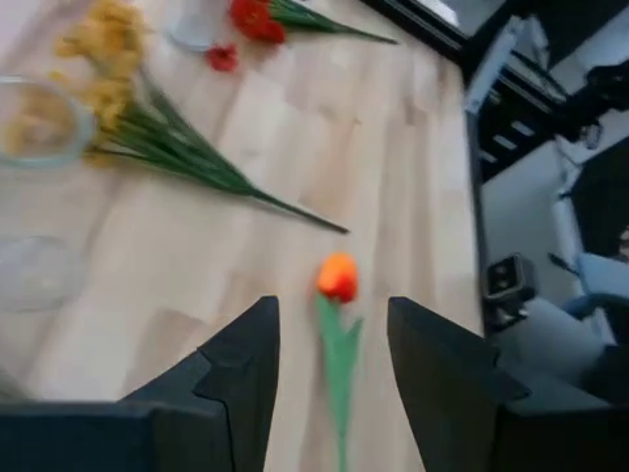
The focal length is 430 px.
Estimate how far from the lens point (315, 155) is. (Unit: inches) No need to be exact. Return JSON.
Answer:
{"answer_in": 17}
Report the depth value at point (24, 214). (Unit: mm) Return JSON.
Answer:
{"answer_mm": 274}
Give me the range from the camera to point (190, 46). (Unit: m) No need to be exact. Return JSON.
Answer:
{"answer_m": 0.42}
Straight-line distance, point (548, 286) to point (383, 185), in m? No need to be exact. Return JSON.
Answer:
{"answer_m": 2.00}
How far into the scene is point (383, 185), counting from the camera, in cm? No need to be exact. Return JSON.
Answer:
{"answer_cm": 48}
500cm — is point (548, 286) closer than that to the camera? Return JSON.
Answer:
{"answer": true}
